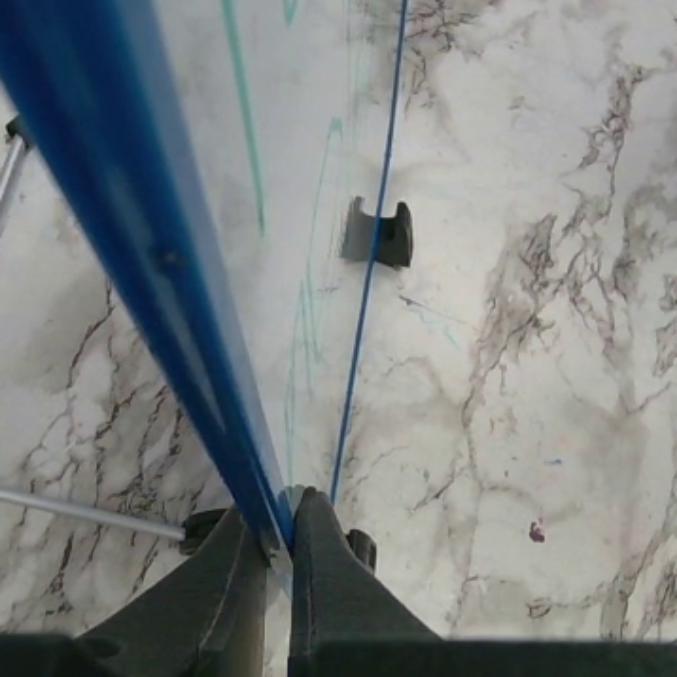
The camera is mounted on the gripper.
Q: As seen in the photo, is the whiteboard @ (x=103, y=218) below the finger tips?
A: no
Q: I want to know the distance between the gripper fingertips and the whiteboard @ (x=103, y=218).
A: 10.2 cm
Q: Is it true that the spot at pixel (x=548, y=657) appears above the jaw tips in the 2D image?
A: no
